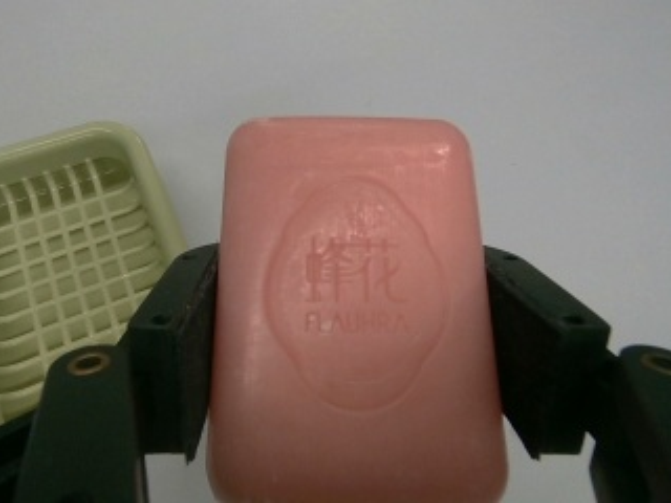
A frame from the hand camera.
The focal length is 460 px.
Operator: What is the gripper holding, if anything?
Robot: The gripper is holding a pink bar of soap between its jaws.
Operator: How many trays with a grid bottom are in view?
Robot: Just one.
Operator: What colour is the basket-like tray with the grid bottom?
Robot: The tray is pale yellowish green.
Operator: Estimate the distance that separates the pink soap bar at (355,315) and the pale green soap dish at (49,273). Use cm.
Robot: around 14.6cm
Operator: Is it the surface at (223,292) or the pale green soap dish at (49,273) that's closer to the camera?
Robot: the surface at (223,292)
